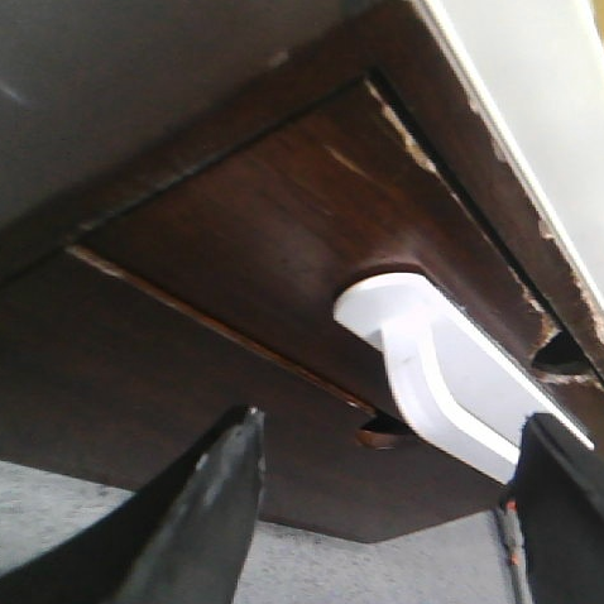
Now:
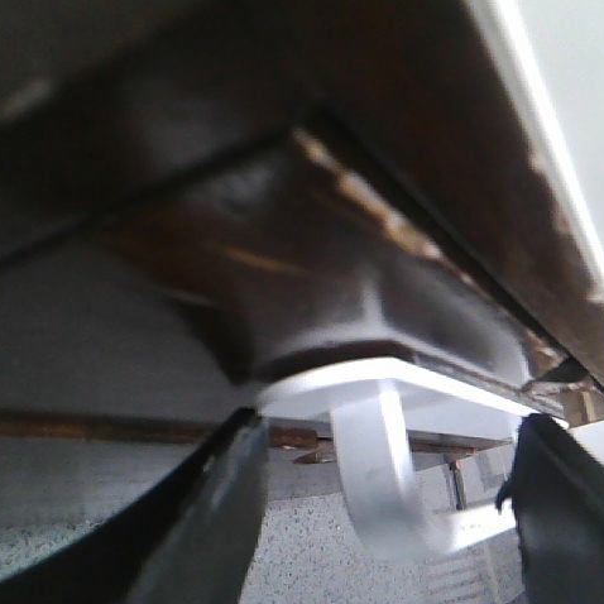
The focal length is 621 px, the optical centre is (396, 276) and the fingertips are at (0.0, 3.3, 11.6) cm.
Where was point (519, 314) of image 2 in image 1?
[499, 245]
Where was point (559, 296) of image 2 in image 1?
[516, 223]
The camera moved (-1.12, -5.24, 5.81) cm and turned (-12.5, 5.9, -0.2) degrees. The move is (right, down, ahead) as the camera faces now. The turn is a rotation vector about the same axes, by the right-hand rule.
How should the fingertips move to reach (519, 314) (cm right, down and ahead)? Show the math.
Same point in image 1: (499, 245)
Lens distortion: small
Corrected for the turn = (499, 245) rotated by (12.5, -5.9, 0.2) degrees = (437, 107)
Shift in y = 107 - 314 = -207 px
Pixels from centre = 107 - 276 = -169 px
Depth = (focal length × move down - pixels from centre × move ahead) / shift = (621 × (-5.24) - (-169) × 5.81) / (-207) = (-3254.04 - (-981.89)) / (-207) = -2272.15 / (-207) = 11.0 cm
Right of the camera = (x - centre x) × depth / focal length = (519 - 396) × 11.0 / 621 = 2.2 cm
Down from the camera = (y - centre y) × depth / focal length = (314 - 276) × 11.0 / 621 = 0.7 cm
From the fingertips = (right, down, depth) - fingertips = (2.2, 0.7, 11.0) - (0.0, 3.3, 11.6) = (2.2, -2.6, -0.6) cm
Would closing now pinch that exact spot? no
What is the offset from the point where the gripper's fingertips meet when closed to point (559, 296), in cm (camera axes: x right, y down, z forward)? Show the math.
Same point in image 1: (516, 223)
Lens distortion: small
Corrected for the turn = (516, 223) rotated by (12.5, -5.9, 0.2) degrees = (455, 84)
Shift in y = 84 - 296 = -212 px
Pixels from centre = 84 - 276 = -192 px
Depth = (focal length × move down - pixels from centre × move ahead) / shift = (621 × (-5.24) - (-192) × 5.81) / (-212) = (-3254.04 - (-1115.52)) / (-212) = -2138.52 / (-212) = 10.1 cm
Right of the camera = (x - centre x) × depth / focal length = (559 - 396) × 10.1 / 621 = 2.7 cm
Down from the camera = (y - centre y) × depth / focal length = (296 - 276) × 10.1 / 621 = 0.3 cm
From the fingertips = (right, down, depth) - fingertips = (2.7, 0.3, 10.1) - (0.0, 3.3, 11.6) = (2.7, -3.0, -1.5) cm
Would closing now pinch that exact spot? no
